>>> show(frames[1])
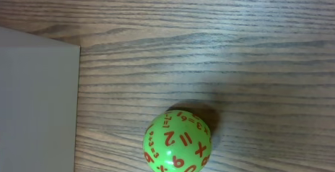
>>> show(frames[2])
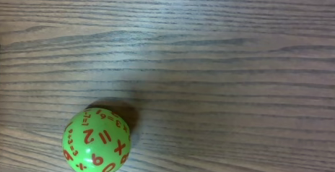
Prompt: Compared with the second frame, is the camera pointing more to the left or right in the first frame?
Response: left

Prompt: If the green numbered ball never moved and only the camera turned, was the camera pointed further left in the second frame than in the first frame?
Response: no

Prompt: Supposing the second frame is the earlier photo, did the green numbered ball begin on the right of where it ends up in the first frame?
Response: no

